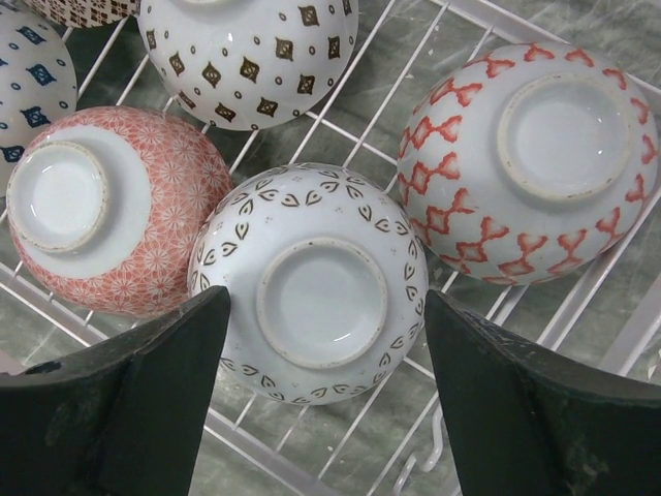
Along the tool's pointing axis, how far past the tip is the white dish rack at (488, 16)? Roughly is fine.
7 inches
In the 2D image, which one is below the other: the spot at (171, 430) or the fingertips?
the spot at (171, 430)
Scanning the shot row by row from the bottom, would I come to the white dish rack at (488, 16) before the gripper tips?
no
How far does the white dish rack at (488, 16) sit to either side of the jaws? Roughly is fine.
right: 4 inches
